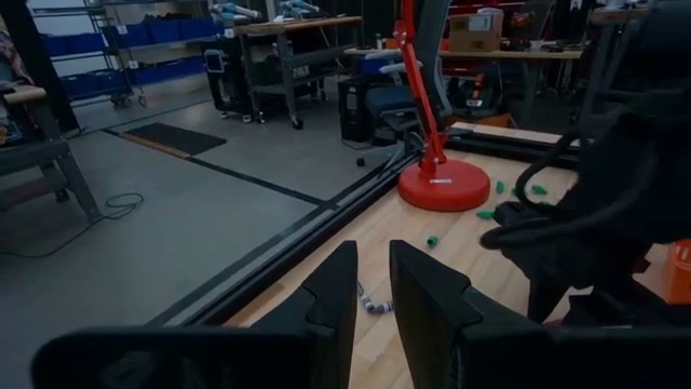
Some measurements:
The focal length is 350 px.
**State the up/down offset of the orange basket at (673, 292) from the gripper's pointing line in the gripper's frame. Answer in a sentence.**
For the arm to point straight at the orange basket at (673, 292), its up/down shift in the gripper's own frame is 14.6 centimeters down.

**Before grasping the orange basket at (673, 292), should you move the gripper right?**
yes

**Please report the distance between the lens and the orange basket at (673, 292). Answer in a sentence.**
Along the camera's viewing axis, the orange basket at (673, 292) is 33.7 centimeters out.

